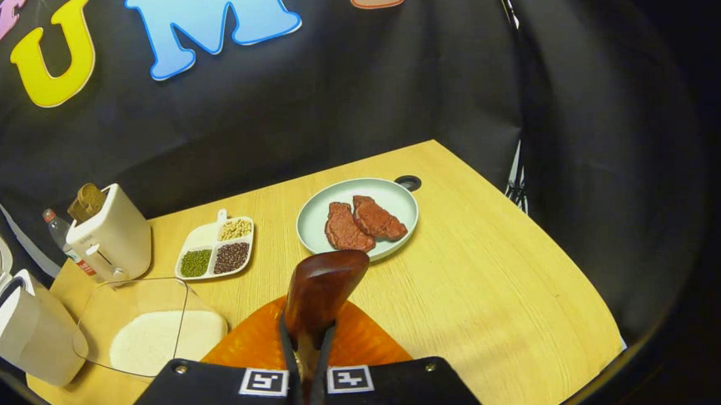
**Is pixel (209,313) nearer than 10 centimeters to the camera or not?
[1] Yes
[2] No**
2

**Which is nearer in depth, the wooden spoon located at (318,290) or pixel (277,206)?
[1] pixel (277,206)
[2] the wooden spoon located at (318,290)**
2

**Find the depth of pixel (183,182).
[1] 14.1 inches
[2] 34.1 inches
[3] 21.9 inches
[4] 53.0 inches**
3

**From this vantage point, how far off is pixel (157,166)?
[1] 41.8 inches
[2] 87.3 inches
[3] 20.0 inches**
3

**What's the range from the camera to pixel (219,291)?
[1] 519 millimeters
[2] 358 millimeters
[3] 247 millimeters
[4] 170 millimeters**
2

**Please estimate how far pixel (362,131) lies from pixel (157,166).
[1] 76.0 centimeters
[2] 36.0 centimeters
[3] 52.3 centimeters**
3

